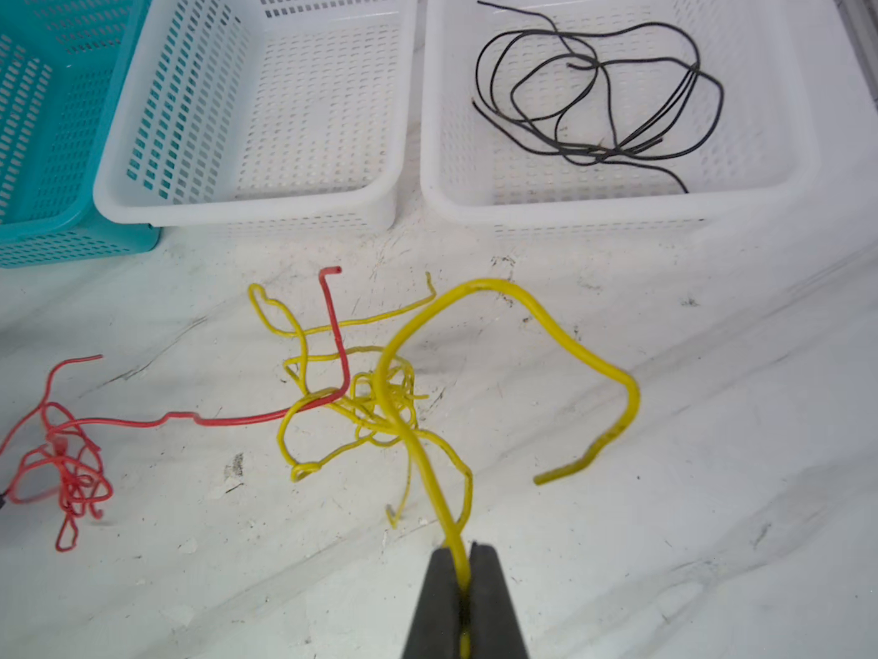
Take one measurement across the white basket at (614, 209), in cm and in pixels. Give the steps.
Real span ≈ 26.4 cm
Opposite edges: (422, 98), (805, 98)
Span in the image = 805 - 422 = 383 px
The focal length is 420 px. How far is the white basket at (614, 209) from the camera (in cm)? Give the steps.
Depth = focal length * real span / span in the image = 420 * 26.4 / 383 = 29.0 cm
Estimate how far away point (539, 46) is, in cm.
44.9
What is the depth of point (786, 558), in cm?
29.4
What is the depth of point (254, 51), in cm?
50.8
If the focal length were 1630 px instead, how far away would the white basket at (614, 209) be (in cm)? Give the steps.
Depth = focal length * real span / span in the image = 1630 * 26.4 / 383 = 112.4 cm
